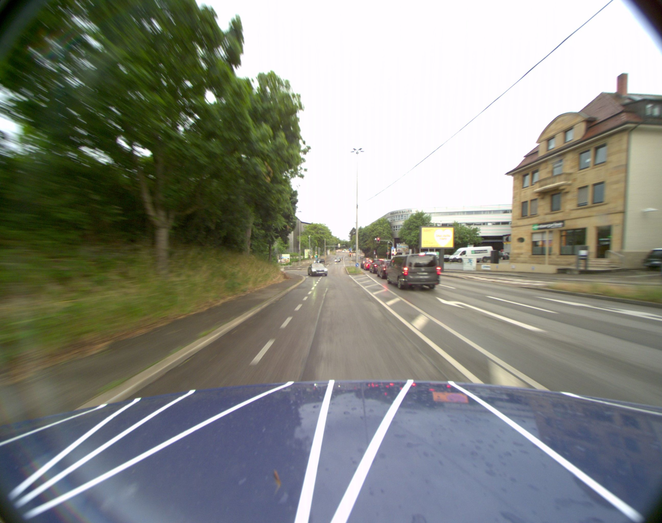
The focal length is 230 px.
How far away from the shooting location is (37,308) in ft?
15.2

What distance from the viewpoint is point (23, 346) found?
3687 millimetres

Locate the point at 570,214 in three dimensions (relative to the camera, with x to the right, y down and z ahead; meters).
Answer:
(22.14, -4.62, 21.58)

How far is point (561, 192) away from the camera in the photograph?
73.5 feet

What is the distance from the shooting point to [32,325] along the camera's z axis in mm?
4021

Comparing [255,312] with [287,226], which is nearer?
[255,312]

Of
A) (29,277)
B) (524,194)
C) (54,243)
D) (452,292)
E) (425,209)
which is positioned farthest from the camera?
(425,209)

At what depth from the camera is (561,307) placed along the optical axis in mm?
8017

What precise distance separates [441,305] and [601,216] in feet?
71.2

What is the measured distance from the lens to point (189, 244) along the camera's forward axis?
13013 millimetres

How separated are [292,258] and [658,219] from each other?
67167 millimetres

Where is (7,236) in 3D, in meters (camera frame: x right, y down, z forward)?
(-7.32, -0.63, 5.24)

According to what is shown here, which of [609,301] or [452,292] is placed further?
[452,292]

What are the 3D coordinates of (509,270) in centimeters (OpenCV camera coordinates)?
(1848, 63, 2421)

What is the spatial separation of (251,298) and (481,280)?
1674 cm

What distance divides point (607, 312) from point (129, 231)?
54.9ft

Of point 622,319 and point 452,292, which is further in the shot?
point 452,292

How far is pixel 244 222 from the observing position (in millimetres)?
14202

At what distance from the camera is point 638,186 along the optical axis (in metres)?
18.0

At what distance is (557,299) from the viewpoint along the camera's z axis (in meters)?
9.53

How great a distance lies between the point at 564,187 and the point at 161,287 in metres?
31.3

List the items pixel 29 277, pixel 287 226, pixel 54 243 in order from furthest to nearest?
pixel 287 226
pixel 54 243
pixel 29 277

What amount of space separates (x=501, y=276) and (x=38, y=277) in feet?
90.9
